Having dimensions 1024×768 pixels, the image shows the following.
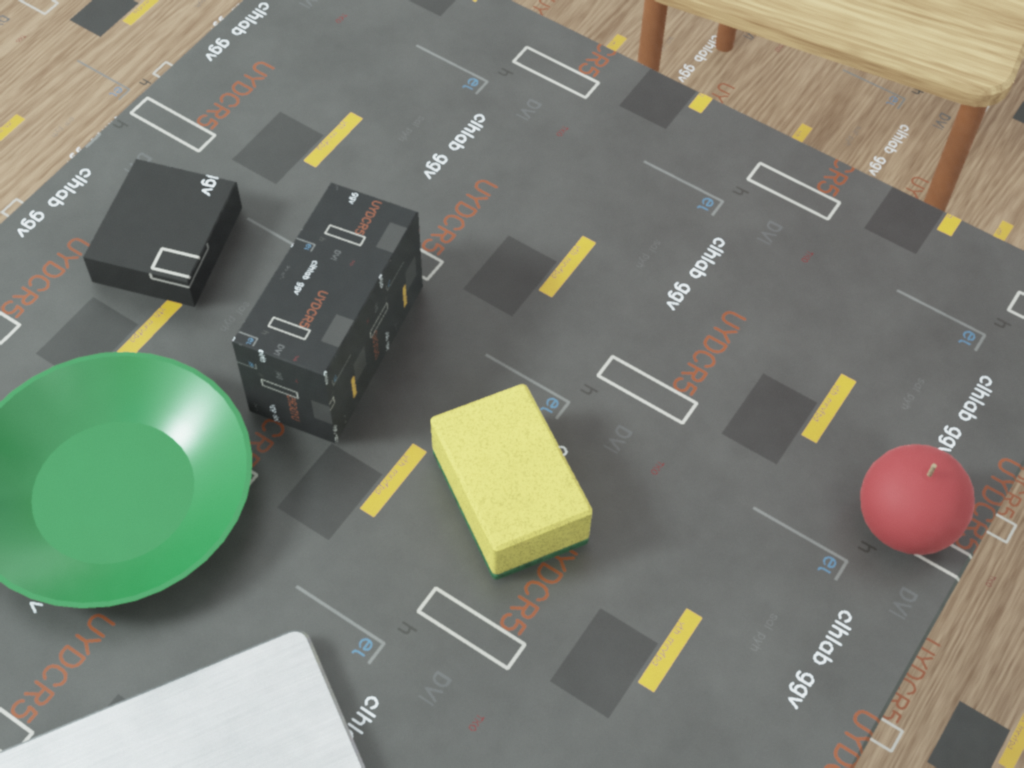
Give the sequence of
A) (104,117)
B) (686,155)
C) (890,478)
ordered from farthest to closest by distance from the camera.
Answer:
(104,117) → (686,155) → (890,478)

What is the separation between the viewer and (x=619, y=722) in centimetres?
79.7

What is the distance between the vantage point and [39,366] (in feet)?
2.98

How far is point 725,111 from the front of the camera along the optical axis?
1026mm

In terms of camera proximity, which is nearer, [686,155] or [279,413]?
[279,413]

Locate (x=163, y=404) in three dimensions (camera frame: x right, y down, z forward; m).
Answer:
(-0.202, 0.012, 0.884)

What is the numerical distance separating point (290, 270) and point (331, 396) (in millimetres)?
76

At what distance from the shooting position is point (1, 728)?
79.1 centimetres

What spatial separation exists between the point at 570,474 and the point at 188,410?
0.744 feet

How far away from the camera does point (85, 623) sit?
82.2 cm

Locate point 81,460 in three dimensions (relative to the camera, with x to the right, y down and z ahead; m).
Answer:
(-0.246, 0.044, 0.871)

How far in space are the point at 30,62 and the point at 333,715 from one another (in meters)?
1.74

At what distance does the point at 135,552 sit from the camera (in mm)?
841

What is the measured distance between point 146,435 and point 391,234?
0.18 m

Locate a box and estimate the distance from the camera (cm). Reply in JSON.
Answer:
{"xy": [163, 232], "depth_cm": 93.0}

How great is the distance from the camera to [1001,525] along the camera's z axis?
1883 mm

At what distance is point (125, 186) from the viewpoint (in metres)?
0.95
